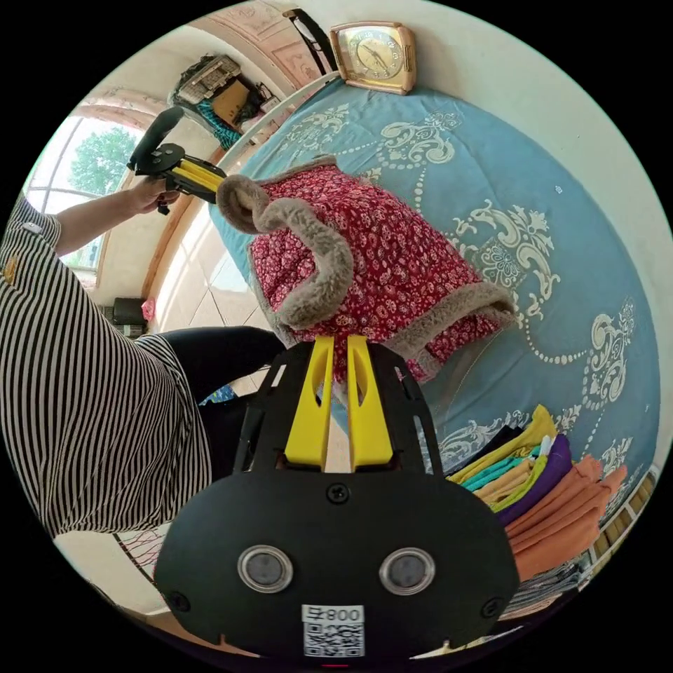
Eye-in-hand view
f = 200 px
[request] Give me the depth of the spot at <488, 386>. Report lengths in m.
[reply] 0.301 m
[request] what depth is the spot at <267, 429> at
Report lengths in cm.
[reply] 6.6 cm
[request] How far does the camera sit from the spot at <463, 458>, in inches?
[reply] 12.4 in
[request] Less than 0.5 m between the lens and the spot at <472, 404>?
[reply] yes
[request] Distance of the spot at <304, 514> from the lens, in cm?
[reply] 3.9 cm
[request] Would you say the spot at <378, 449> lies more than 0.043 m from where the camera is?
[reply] yes
